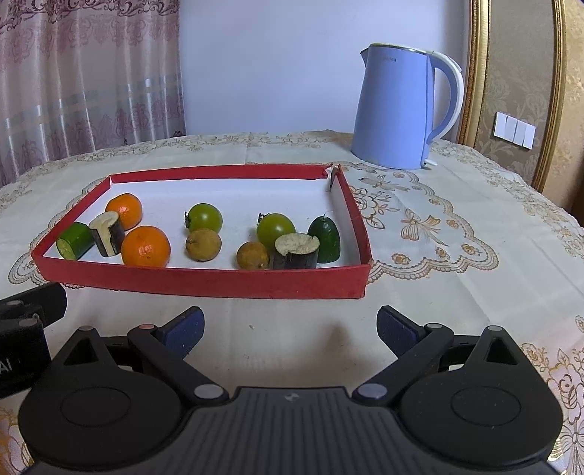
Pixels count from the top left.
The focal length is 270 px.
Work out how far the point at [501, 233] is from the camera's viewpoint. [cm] approximately 30.6 centimetres
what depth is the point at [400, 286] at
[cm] approximately 22.5 centimetres
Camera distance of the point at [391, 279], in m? approximately 0.233 metres
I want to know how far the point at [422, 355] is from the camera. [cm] approximately 6.9 centimetres
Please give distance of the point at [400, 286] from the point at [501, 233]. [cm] approximately 21.8 centimetres
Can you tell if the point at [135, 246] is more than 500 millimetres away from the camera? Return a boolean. false
